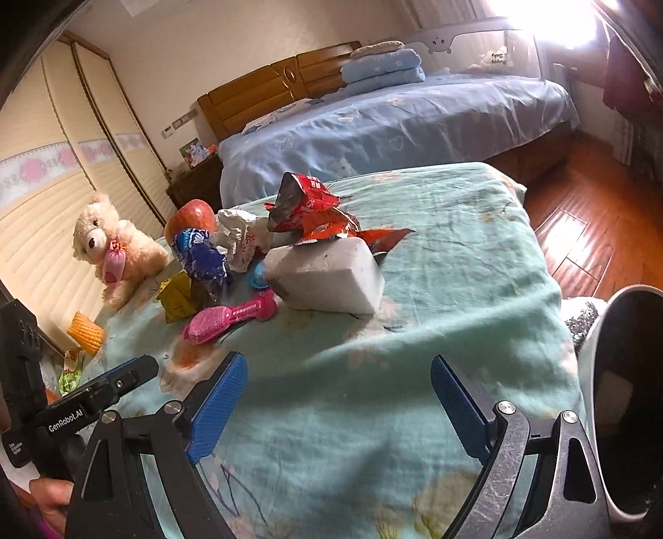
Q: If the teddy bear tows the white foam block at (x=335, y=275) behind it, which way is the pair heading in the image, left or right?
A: left
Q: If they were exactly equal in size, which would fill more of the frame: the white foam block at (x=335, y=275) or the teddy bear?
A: the white foam block
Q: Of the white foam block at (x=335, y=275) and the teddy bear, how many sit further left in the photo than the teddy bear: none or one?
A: none
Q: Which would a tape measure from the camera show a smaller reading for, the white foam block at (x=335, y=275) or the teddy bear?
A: the white foam block
